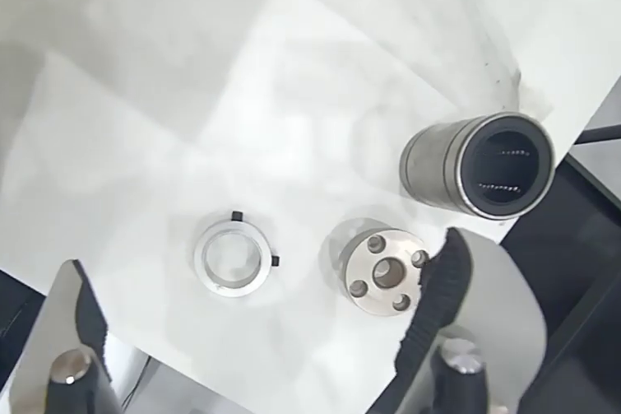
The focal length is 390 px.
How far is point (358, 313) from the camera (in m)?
0.271
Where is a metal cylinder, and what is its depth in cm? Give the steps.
Location: (492, 166)
Opposite edges: (403, 184), (553, 156)
Span in the image = √((553 - 403)² + (184 - 156)²) = 153 px
True span ≈ 8.0 cm
Distance = focal length × true span / span in the image = 390 × 8.0 / 153 = 20.4 cm
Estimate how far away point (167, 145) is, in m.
0.242
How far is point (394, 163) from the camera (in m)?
0.251
